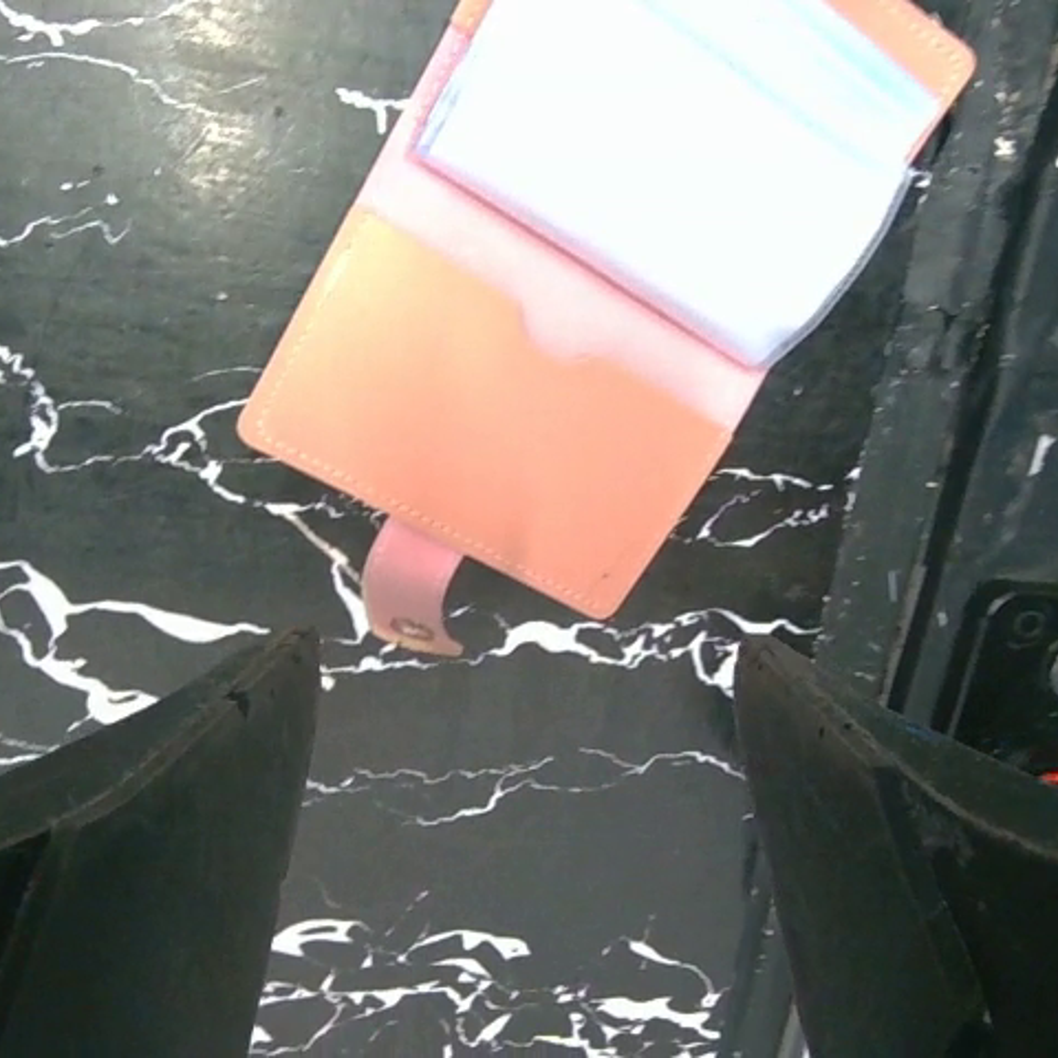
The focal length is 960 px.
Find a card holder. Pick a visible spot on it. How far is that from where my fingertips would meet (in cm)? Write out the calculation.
Where the fingertips would meet: at (520, 652), depth ≈ 14.9 cm
Card holder: at (486, 391), depth ≈ 22.3 cm
Ahead = object depth - fingertip depth = 22.3 - 14.9 = 7.4 cm
Right of the fingertips ≈ -0.9 cm
Down from the fingertips ≈ -5.2 cm
Straight-line distance = sqrt(ahead^2 + right^2 + down^2) = sqrt(7.4^2 + (-0.9)^2 + (-5.2)^2) = 9.1 cm
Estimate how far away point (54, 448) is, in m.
0.220
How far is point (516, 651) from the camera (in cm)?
25.7
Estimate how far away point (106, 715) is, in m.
0.246
